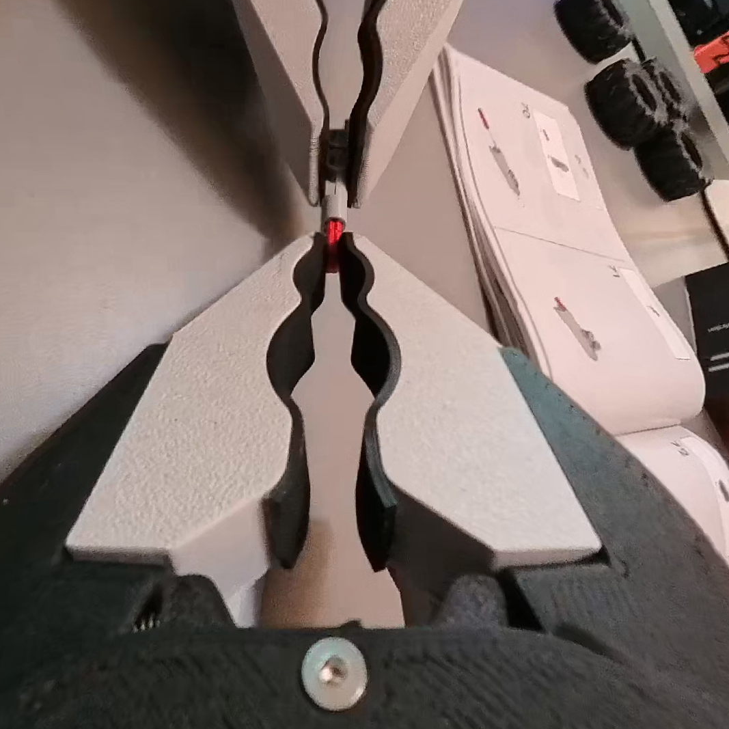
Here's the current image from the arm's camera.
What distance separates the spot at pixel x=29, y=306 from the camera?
The spot at pixel x=29, y=306 sits about 0.121 metres away.
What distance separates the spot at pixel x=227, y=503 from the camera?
The spot at pixel x=227, y=503 sits about 0.071 metres away.
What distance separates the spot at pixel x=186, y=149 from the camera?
The spot at pixel x=186, y=149 sits about 0.156 metres away.
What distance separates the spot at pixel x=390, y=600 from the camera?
The spot at pixel x=390, y=600 sits about 0.165 metres away.
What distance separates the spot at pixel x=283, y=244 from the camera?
The spot at pixel x=283, y=244 sits about 0.171 metres away.
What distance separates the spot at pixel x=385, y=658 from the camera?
The spot at pixel x=385, y=658 sits about 0.055 metres away.
